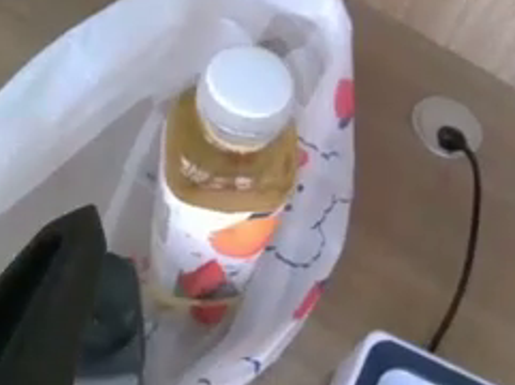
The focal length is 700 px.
Input: Before I do anything, I need to know how wide the bottle at pixel x=227, y=157 is.
Output: I'd say 0.061 m.
Input: What's the depth to the bag at pixel x=52, y=152?
Output: It's roughly 0.373 m from the lens.
Input: What is the depth value of the bottle at pixel x=227, y=157?
Output: That's 0.303 m.
Input: Straight-line distance, the bottle at pixel x=227, y=157 to the bag at pixel x=52, y=152?
Output: My estimate is 0.125 m.
